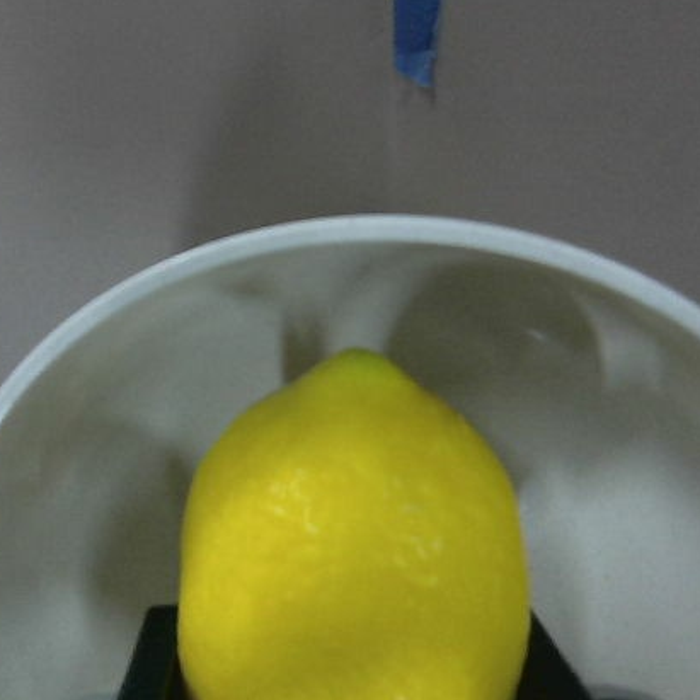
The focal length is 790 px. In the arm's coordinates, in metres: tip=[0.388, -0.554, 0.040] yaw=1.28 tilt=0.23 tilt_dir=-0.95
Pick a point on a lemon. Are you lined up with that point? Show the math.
Lemon: at (355, 613)
Where the gripper would land: (349, 530)
Gap right in the image ≈ 0.005 m
Gap up in the image ≈ 0.029 m (as if seen from straight overhead; perspective puts the point's pixel below the landing spot)
Image right, in the arm's axes = (cos(yaw), sin(yaw)) = (cos(1.28), sin(1.28)) = (0.287, 0.958)
Image up, in the arm's axes = (-sin(yaw), cos(yaw)) = (-0.958, 0.287)
Move = gap right × image right + gap up × image up = 0.005 × (0.287, 0.958) + 0.029 × (-0.958, 0.287) = (-0.026, 0.013) m
Target = tip + move = (0.388, -0.554) + (-0.026, 0.013) = (0.362, -0.541) m
Distance to move = √((-0.026)² + 0.013²) = 0.029 m
Lined up (within 0.02 m)? 0.029 ≥ 0.02, so no
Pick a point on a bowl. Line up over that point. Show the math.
Bowl: at (654, 443)
Where the gripper would land: (349, 530)
Gap right in the image ≈ 0.064 m
Gap up in the image ≈ 0.037 m
Image right, in the arm's axes = (cos(yaw), sin(yaw)) = (cos(1.28), sin(1.28)) = (0.287, 0.958)
Image up, in the arm's axes = (-sin(yaw), cos(yaw)) = (-0.958, 0.287)
Move = gap right × image right + gap up × image up = 0.064 × (0.287, 0.958) + 0.037 × (-0.958, 0.287) = (-0.017, 0.072) m
Target = tip + move = (0.388, -0.554) + (-0.017, 0.072) = (0.371, -0.482) m
Distance to move = √((-0.017)² + 0.072²) = 0.074 m
Already lined up (within 0.02 m)? 0.074 ≥ 0.02, so no
